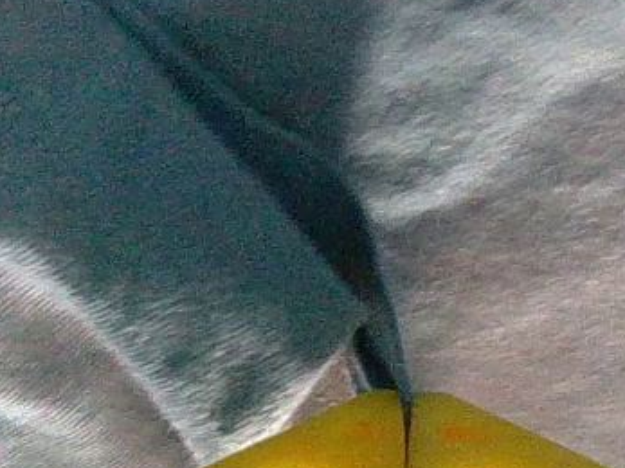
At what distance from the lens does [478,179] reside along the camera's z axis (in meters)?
0.104

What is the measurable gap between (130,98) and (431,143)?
4.2 centimetres

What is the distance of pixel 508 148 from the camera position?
0.102 m

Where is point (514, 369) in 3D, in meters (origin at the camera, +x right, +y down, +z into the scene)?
(0.035, 0.024, 0.121)

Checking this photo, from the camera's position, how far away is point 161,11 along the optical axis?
9.3cm

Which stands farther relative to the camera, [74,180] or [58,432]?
[58,432]

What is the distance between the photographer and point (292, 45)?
0.313 feet

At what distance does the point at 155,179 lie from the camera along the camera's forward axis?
0.330 feet

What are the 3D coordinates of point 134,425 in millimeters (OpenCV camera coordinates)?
(-29, 32, 124)

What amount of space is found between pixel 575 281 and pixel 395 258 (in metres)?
0.031

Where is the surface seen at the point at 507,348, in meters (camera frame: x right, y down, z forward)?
(0.033, 0.019, 0.119)

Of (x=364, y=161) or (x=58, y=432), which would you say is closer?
(x=364, y=161)

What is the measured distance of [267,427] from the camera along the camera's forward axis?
0.360 feet

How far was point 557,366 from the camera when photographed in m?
0.120

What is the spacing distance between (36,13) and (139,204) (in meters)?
0.028

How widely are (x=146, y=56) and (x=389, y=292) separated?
2.01 inches

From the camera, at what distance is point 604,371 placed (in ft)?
0.397

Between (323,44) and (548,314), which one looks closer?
(323,44)

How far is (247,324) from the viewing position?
10.6 cm
